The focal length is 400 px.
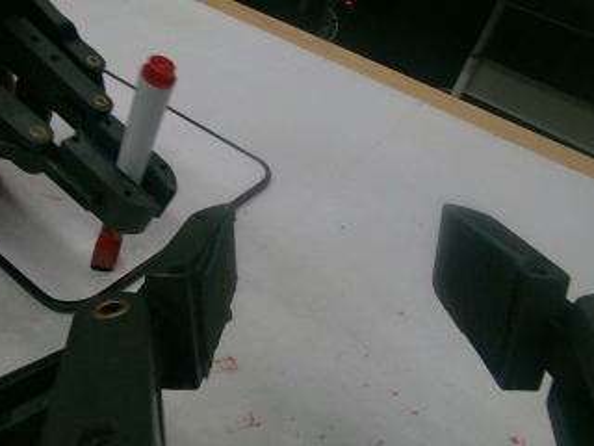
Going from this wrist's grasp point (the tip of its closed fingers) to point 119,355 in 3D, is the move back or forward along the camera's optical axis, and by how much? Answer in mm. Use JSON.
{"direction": "back", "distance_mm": 55}

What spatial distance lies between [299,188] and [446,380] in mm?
150

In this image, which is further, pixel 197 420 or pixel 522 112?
pixel 522 112

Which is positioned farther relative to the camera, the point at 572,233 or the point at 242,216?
the point at 572,233

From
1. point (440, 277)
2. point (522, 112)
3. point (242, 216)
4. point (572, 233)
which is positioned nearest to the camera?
point (440, 277)

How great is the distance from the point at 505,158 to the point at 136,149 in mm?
338

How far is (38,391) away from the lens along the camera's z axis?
63 millimetres

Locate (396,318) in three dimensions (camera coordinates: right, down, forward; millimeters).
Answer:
(54, 52, 217)

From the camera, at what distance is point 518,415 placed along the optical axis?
0.620 ft

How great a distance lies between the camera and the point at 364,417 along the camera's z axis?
176 mm

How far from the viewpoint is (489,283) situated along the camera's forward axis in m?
0.083

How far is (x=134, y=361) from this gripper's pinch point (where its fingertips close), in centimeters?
6.7

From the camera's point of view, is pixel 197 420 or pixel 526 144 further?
pixel 526 144

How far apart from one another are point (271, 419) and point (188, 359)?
0.111m

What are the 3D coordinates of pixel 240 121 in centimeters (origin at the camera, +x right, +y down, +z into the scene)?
(-4.6, -8.2, 32.8)

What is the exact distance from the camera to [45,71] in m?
0.159

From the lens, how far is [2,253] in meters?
0.198

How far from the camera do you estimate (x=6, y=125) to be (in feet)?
0.452

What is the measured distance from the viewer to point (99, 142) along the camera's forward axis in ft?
0.527

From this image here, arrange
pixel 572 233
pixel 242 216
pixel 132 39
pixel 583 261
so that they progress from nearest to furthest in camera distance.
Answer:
pixel 242 216 → pixel 583 261 → pixel 572 233 → pixel 132 39

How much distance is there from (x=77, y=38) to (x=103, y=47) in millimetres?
239

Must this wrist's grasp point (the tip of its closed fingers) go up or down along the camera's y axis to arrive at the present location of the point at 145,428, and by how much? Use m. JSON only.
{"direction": "down", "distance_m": 0.017}

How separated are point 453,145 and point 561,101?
4.665 feet

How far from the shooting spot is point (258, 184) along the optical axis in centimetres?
26.9

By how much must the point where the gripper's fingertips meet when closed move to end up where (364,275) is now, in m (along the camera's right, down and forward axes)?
(0.029, 0.024, 0.123)

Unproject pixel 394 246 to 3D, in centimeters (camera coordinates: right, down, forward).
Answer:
(6.3, 1.5, 25.8)

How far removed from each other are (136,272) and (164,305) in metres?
0.144
